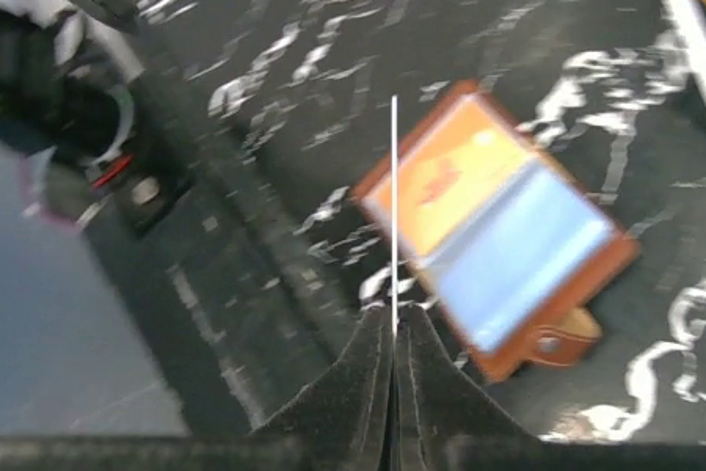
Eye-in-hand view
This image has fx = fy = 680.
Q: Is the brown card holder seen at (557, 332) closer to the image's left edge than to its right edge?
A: no
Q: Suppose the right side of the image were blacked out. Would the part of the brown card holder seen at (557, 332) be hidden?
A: yes
